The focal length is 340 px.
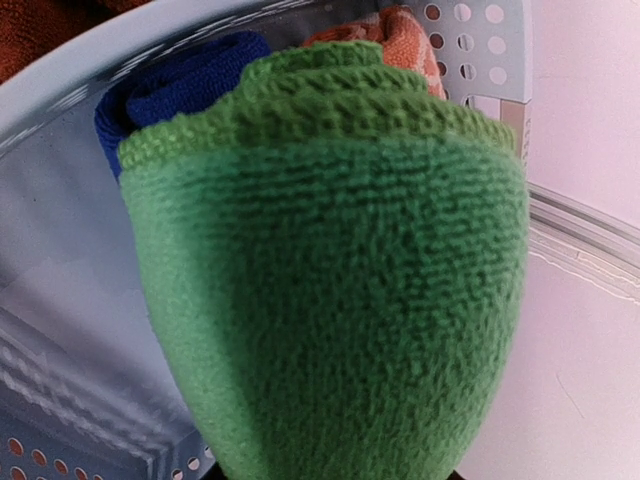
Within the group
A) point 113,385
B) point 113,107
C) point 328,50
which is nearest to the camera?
point 328,50

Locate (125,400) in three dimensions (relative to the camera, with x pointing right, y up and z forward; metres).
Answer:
(-0.107, -0.087, 0.146)

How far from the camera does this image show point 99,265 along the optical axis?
11.7 centimetres

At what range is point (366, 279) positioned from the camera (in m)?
0.048

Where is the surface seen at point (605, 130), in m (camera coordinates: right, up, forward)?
(0.224, 0.086, 0.197)

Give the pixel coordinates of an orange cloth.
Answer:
(399,29)

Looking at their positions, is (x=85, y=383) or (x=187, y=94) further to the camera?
(x=85, y=383)

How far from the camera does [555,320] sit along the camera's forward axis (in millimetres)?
255

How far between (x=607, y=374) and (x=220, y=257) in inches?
12.58

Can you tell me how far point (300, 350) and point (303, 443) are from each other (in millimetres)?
19

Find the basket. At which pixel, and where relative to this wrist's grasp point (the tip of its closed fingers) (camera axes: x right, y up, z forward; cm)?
(60, 250), offset (-10.4, 5.0, 1.2)

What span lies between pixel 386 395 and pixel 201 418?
0.038 meters

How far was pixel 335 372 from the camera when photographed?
51 mm

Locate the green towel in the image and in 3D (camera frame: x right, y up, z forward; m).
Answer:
(330, 301), at (0.001, -0.009, 0.049)

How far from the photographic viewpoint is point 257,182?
4.5 cm

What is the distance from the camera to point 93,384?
0.427 feet

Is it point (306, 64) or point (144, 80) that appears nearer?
point (306, 64)

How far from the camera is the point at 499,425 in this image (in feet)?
0.709

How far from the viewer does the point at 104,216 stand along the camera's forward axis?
0.367 ft

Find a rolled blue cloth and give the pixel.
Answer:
(170, 84)

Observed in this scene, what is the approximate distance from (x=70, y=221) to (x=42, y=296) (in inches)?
1.40
